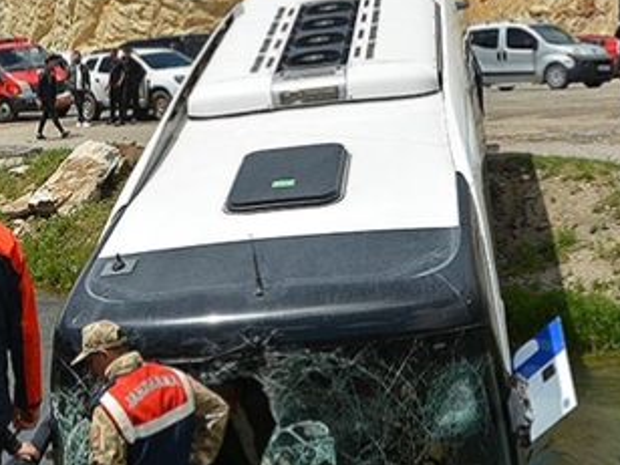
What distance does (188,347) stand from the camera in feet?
19.1

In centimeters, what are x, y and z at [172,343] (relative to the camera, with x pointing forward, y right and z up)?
(583, -57, -46)

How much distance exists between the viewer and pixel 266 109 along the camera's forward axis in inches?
346

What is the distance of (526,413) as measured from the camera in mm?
6310

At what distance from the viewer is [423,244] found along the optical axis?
20.6ft

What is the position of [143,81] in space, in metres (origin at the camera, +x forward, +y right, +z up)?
(28.86, -3.43, 3.12)

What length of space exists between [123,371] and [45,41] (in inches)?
1690

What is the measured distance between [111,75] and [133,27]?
1577cm

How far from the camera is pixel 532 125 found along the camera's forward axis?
20.8 meters

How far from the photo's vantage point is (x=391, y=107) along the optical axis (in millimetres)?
8542

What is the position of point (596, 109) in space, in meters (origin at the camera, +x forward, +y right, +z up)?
(22.67, 4.56, 1.96)

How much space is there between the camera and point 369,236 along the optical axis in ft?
21.0

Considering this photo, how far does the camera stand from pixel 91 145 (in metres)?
20.7

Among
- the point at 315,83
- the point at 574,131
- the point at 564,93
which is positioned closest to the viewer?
the point at 315,83

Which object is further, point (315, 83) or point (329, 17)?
point (329, 17)

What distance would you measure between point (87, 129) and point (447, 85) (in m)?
20.4

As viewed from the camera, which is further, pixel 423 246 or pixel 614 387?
pixel 614 387

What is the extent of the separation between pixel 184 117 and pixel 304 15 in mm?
1979

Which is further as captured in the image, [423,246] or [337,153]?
[337,153]

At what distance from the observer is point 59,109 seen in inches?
1166

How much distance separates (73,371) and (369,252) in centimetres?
139

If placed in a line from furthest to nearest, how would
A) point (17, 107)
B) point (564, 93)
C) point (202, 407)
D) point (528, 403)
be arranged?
point (17, 107), point (564, 93), point (528, 403), point (202, 407)

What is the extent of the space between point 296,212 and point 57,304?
10.7 meters
